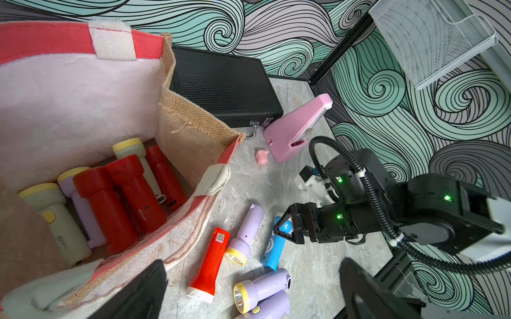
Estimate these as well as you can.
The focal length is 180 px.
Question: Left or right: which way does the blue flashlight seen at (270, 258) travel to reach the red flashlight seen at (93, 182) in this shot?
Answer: left

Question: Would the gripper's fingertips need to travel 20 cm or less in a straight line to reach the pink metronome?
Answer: no

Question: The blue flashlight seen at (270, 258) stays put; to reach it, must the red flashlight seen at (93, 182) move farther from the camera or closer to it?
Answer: farther

